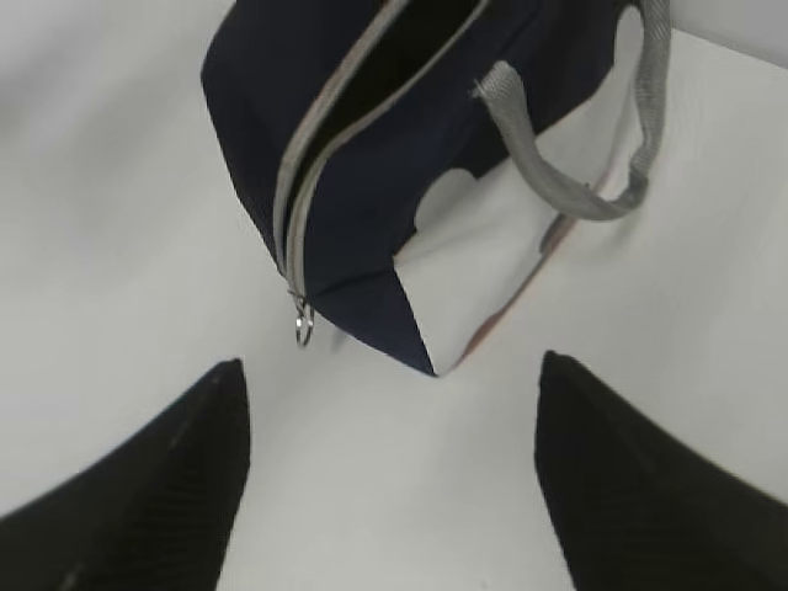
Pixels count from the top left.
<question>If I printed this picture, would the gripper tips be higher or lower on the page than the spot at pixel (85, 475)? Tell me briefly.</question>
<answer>In the picture, the gripper tips appear higher than the spot at pixel (85, 475).</answer>
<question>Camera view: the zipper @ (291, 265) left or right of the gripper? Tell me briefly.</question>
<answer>Left, that's it.</answer>
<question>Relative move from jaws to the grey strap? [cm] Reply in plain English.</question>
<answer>4.0 centimetres right, 4.4 centimetres up and 11.2 centimetres forward in the gripper frame.</answer>
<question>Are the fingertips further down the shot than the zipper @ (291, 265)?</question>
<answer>Yes.</answer>
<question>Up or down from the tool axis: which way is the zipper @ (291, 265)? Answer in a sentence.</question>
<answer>In the gripper's frame, the vertical direction toward the zipper @ (291, 265) is down.</answer>
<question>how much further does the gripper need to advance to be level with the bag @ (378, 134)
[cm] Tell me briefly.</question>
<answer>Approx. 13.5 centimetres.</answer>
